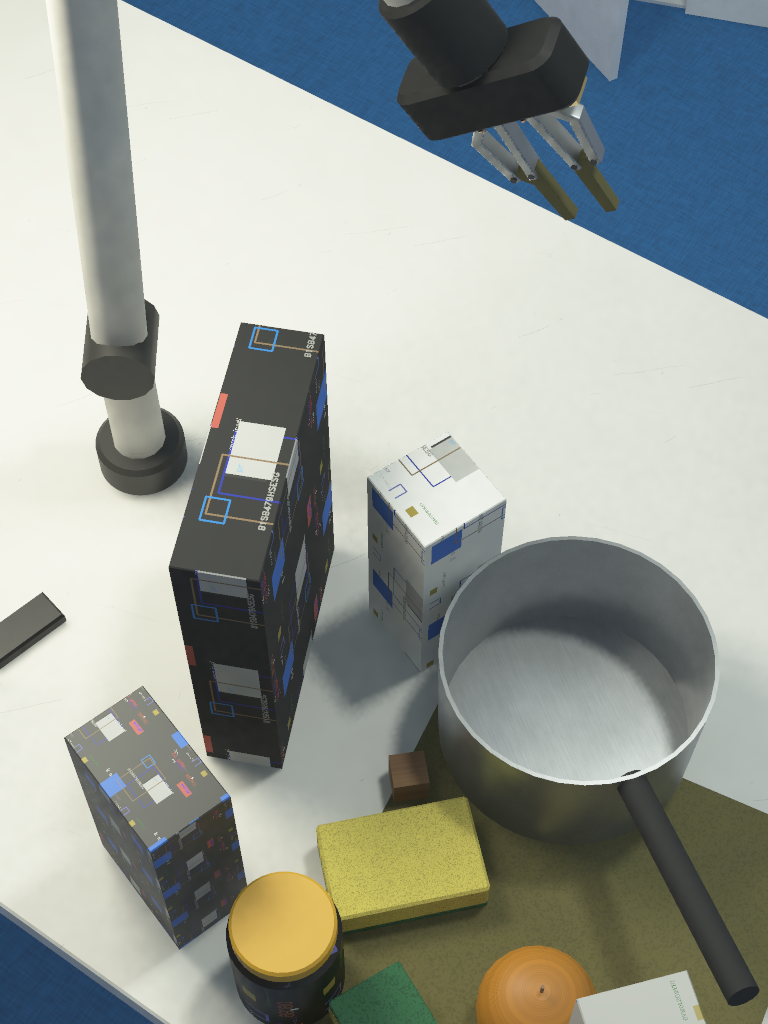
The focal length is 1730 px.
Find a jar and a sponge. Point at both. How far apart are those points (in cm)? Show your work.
Jar: pixel (286, 949), depth ≈ 111.7 cm
Sponge: pixel (403, 865), depth ≈ 123.1 cm
Gap across the image ≈ 8.3 cm
Depth gap = 123.1 − 111.7 = 11.4 cm
Distance = √(gap across the image² + depth gap²) = √(8.3² + 11.4²) = 14.1 cm
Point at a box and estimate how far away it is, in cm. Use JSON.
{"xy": [160, 815], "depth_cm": 109.2}
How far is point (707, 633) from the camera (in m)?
1.246
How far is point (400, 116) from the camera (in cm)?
263.1
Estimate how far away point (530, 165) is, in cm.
117.6
